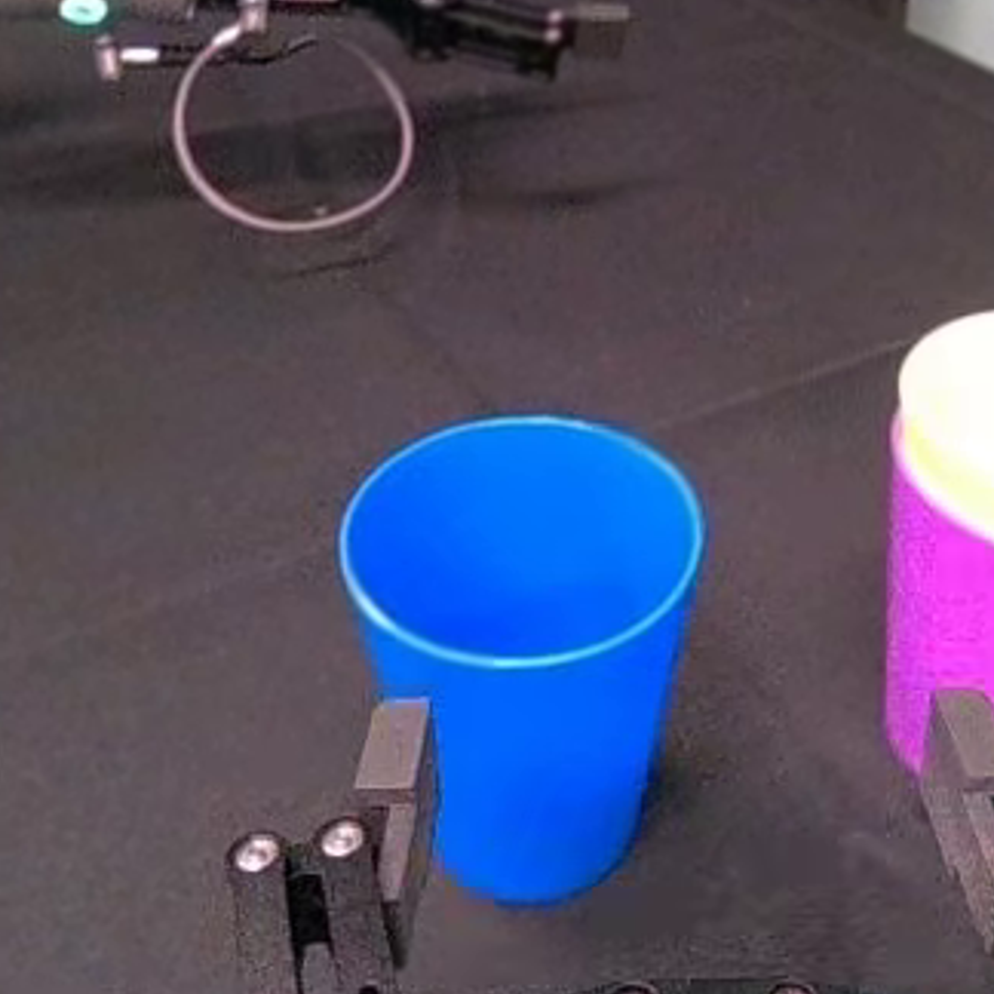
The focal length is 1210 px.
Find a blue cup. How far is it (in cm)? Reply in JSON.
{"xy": [520, 553], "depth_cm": 25.2}
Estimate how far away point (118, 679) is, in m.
0.287
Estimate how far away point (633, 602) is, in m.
0.248
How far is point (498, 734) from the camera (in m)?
0.198
